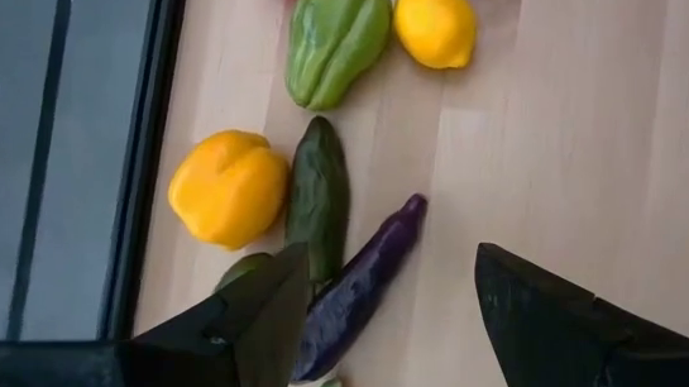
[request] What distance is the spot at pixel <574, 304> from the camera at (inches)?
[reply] 2.8 in
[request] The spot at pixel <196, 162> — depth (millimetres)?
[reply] 281 mm
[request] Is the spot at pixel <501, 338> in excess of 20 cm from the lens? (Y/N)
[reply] N
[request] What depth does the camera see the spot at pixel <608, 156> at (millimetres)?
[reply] 269 mm
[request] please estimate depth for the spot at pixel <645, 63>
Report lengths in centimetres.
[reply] 26.5 cm
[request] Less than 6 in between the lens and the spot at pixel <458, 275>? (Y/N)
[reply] N
